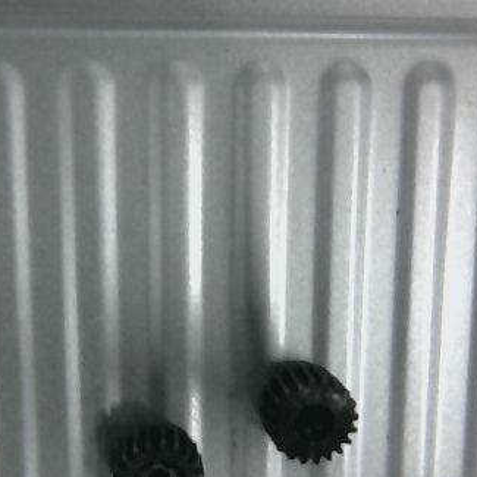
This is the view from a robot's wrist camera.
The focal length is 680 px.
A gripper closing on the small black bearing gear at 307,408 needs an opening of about 2.3 centimeters.
